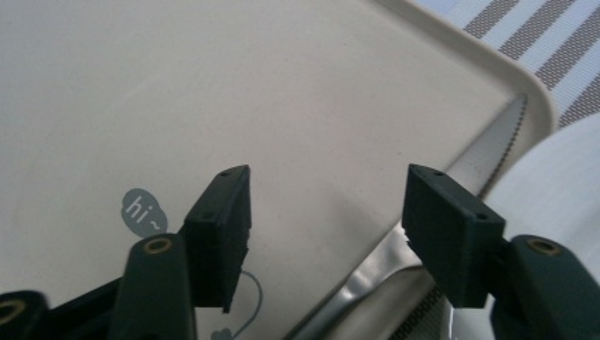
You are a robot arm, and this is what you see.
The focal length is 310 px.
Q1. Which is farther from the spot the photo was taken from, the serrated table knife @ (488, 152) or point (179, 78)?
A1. Point (179, 78)

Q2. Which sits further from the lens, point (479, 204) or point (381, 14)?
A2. Point (381, 14)

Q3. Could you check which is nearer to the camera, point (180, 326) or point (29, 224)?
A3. Point (180, 326)

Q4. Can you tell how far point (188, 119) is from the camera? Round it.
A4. 17 cm

